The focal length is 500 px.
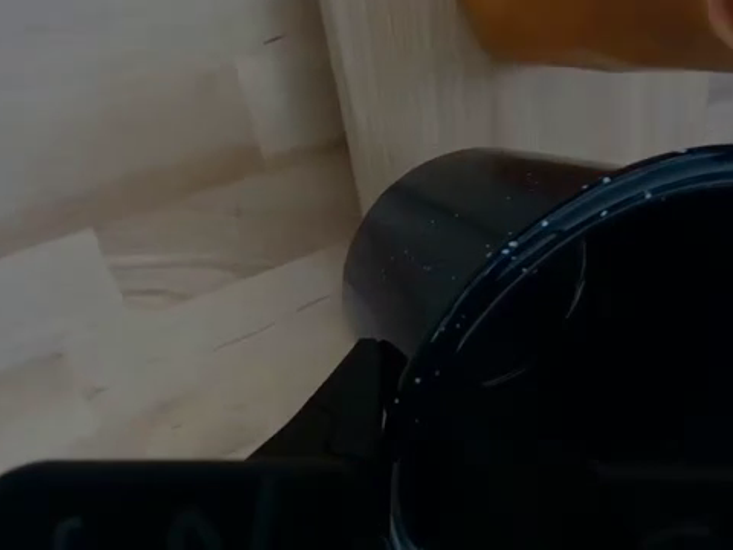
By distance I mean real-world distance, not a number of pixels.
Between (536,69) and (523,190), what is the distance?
147 mm

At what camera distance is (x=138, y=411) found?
0.24 metres

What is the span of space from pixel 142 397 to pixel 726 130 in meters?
0.40

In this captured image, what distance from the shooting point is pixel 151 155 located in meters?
0.20

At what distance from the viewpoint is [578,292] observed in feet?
0.49

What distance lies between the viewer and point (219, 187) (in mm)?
217

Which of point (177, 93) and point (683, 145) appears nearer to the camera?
point (177, 93)

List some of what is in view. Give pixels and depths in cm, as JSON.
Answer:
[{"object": "black mug", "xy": [571, 352], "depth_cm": 14.9}]

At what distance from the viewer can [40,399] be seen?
21.6cm

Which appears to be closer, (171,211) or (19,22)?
(19,22)

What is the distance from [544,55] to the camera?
6.82 inches

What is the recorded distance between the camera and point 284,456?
0.06 metres

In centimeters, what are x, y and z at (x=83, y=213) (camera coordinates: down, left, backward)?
(-2.5, 11.7, -19.8)

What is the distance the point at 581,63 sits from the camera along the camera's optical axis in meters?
0.16

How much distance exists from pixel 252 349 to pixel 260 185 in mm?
84

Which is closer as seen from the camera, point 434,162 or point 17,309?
point 434,162

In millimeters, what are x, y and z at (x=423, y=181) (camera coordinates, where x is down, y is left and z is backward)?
(-25, -15, -135)

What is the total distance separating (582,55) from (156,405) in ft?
0.77
